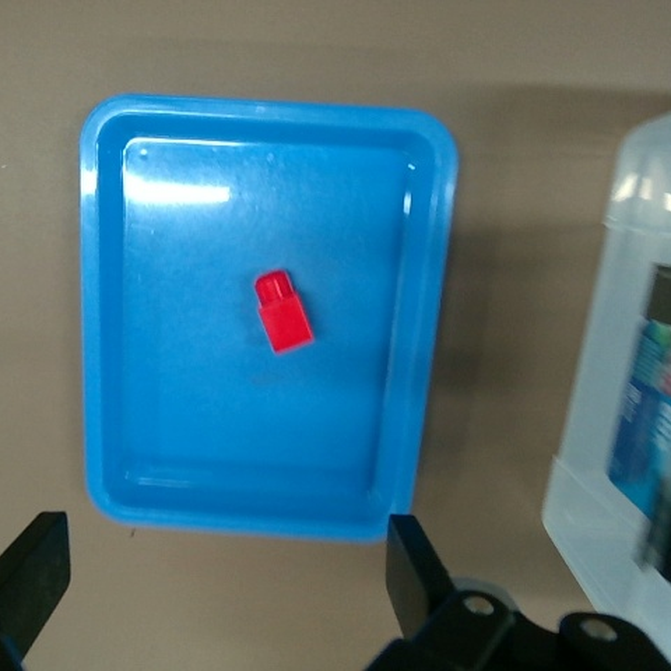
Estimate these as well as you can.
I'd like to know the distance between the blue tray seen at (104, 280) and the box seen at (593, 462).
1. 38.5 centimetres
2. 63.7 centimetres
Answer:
1.
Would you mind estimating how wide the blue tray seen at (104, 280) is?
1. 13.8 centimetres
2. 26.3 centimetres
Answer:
2.
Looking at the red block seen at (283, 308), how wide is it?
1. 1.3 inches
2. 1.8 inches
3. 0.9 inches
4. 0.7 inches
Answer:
1.
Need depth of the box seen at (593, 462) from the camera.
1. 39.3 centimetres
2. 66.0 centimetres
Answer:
1.
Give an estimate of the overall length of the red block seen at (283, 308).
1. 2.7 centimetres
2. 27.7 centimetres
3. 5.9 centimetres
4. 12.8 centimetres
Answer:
3.
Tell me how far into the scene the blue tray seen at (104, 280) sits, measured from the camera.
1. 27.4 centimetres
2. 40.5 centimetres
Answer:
2.
